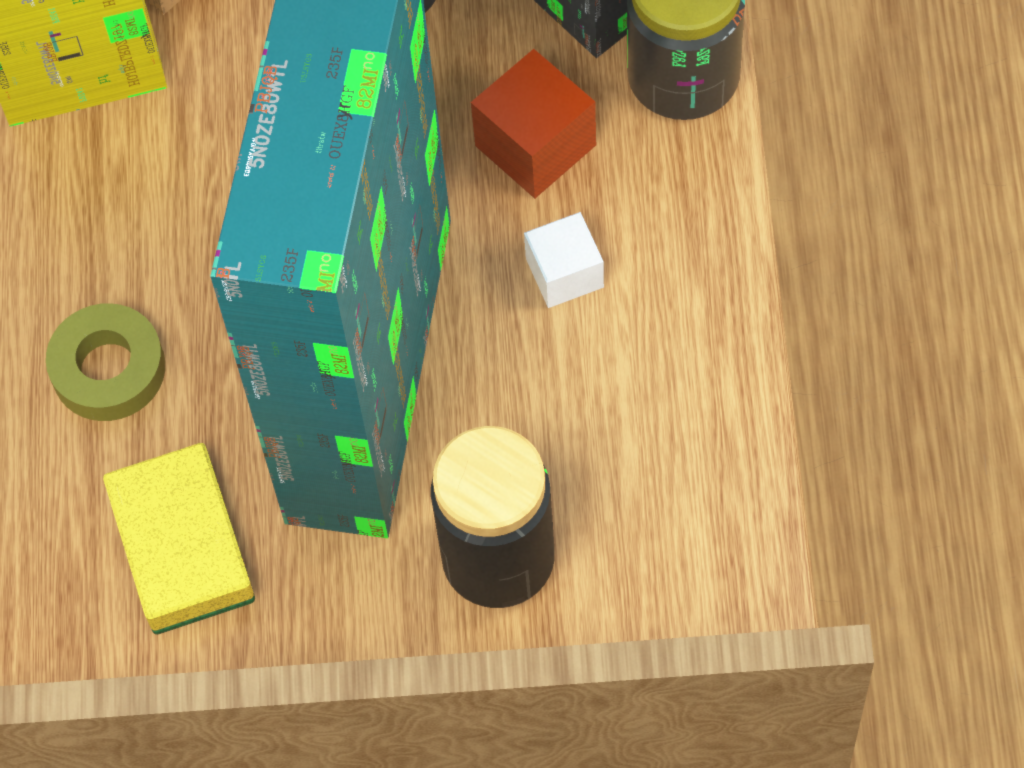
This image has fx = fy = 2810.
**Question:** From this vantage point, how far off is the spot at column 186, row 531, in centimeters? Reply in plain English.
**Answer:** Its depth is about 156 cm.

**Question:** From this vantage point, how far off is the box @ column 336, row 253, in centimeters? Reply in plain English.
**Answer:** Its depth is about 131 cm.

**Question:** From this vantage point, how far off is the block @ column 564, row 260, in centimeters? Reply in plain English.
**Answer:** Its depth is about 161 cm.

